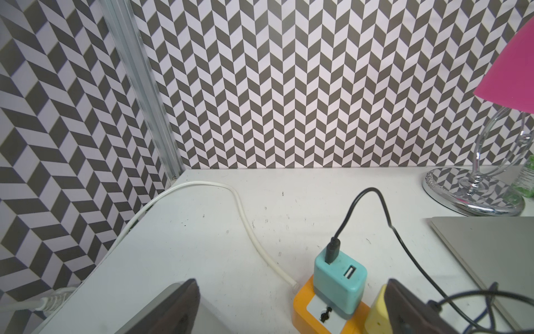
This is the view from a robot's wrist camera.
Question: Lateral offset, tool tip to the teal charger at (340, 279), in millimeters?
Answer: 49 mm to the right

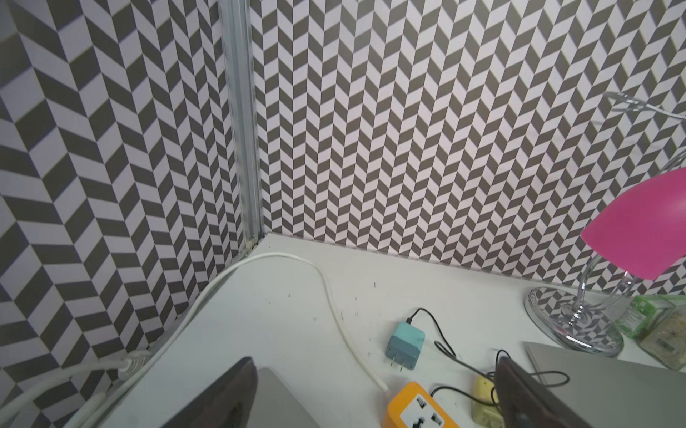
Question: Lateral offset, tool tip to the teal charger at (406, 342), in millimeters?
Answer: 63 mm to the right

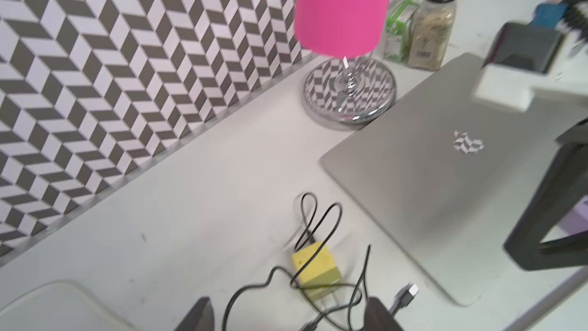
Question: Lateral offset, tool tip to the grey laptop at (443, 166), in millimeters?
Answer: 203 mm to the right

